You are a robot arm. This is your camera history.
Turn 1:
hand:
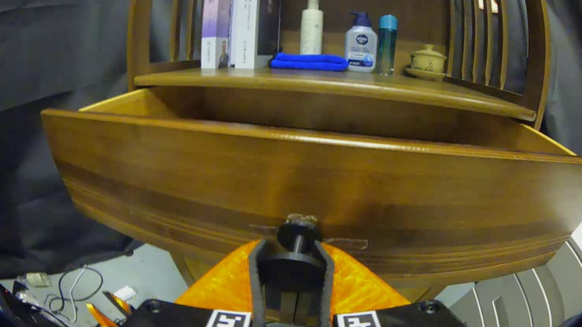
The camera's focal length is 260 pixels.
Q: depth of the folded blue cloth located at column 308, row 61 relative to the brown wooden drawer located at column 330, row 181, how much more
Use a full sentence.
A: The camera's distance to the folded blue cloth located at column 308, row 61 is greater than its distance to the brown wooden drawer located at column 330, row 181 by 26.8 centimeters.
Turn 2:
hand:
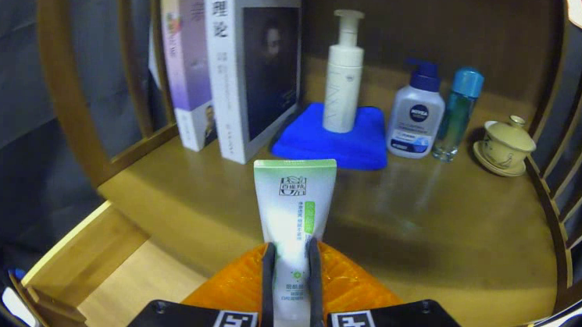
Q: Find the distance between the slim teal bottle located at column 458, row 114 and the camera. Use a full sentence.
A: In camera coordinates, the slim teal bottle located at column 458, row 114 has a depth of 25.5 centimeters.
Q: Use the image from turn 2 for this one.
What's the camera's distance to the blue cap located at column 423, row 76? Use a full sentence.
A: The range from the camera to the blue cap located at column 423, row 76 is 24.0 centimeters.
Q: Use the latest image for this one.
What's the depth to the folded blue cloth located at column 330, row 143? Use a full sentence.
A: As far as I can tell, the folded blue cloth located at column 330, row 143 is 29.3 centimeters from the camera.
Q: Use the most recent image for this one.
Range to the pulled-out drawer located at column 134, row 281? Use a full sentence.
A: The pulled-out drawer located at column 134, row 281 appears at a camera distance of 25.8 centimeters.
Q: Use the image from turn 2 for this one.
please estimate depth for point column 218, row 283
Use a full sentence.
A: The picture puts point column 218, row 283 at a depth of 9.8 centimeters.
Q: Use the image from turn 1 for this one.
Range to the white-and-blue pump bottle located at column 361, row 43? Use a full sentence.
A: From the lens, the white-and-blue pump bottle located at column 361, row 43 is about 41.4 centimeters away.
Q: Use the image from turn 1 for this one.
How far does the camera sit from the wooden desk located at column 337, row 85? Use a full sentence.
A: As far as I can tell, the wooden desk located at column 337, row 85 is 24.9 centimeters from the camera.
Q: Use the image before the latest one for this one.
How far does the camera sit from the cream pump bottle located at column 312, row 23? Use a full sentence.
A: The range from the camera to the cream pump bottle located at column 312, row 23 is 42.0 centimeters.
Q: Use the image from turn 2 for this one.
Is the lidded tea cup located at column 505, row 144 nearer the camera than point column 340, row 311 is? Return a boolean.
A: False
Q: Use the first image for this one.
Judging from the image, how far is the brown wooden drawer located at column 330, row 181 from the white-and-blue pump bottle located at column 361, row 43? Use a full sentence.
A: In the real scene, the brown wooden drawer located at column 330, row 181 and the white-and-blue pump bottle located at column 361, row 43 are separated by 39.9 centimeters, point to point.
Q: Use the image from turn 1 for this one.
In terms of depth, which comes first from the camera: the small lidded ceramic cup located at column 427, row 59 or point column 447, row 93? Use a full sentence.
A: In the depth comparison of the small lidded ceramic cup located at column 427, row 59 and point column 447, row 93, the closer one is point column 447, row 93.
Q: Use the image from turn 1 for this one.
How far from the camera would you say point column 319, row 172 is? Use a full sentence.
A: The camera is separated from point column 319, row 172 by 13.5 centimeters.
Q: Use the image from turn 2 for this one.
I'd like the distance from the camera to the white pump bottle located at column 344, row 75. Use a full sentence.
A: The white pump bottle located at column 344, row 75 lies at roughly 28.3 centimeters from the camera.
